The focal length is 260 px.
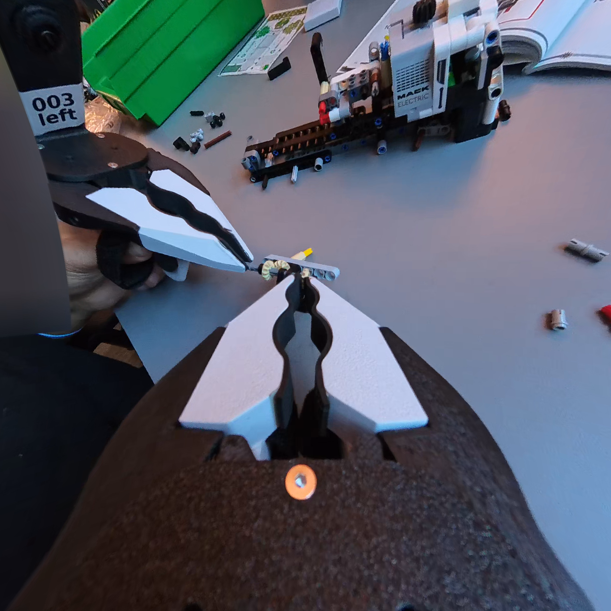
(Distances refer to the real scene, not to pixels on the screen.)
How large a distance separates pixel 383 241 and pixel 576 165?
118mm

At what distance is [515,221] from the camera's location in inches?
6.15

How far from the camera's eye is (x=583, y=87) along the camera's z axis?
17.2 centimetres

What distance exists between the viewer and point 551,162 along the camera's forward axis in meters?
0.162

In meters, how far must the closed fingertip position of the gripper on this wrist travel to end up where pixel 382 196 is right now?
0.105

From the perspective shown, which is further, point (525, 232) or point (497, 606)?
point (525, 232)

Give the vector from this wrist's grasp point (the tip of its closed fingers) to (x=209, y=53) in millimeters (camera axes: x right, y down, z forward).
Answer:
(-153, -387, 257)

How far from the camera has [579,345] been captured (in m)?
0.123

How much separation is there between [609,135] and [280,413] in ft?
0.807

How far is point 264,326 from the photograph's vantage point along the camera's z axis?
9.6cm

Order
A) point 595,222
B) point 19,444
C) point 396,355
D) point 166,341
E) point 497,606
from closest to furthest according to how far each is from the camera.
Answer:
point 497,606 → point 396,355 → point 595,222 → point 19,444 → point 166,341

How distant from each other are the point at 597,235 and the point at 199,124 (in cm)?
44.7

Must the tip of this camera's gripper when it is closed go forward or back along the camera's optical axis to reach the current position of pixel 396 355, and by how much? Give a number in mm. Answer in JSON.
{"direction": "back", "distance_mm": 69}

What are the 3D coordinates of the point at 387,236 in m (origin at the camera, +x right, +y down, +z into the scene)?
(0.059, -0.050, 0.185)

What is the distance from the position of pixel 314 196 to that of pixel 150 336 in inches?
7.80

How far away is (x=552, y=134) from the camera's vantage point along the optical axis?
6.62 inches

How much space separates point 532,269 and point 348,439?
0.484ft

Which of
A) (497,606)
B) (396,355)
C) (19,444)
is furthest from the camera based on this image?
(19,444)

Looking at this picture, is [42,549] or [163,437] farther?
[42,549]

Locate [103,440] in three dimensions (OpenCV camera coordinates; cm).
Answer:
(-16.0, 10.7, 20.3)

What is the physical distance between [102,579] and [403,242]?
0.632ft

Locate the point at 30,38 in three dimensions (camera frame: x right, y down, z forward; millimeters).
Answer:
(-141, -136, 131)

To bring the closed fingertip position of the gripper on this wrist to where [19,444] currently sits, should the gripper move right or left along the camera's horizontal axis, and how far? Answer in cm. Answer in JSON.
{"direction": "left", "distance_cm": 18.2}

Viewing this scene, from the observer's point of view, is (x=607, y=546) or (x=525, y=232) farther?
(x=525, y=232)

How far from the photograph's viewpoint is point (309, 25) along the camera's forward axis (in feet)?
1.137

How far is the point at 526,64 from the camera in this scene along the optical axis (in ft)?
0.647

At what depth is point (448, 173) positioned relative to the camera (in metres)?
0.186
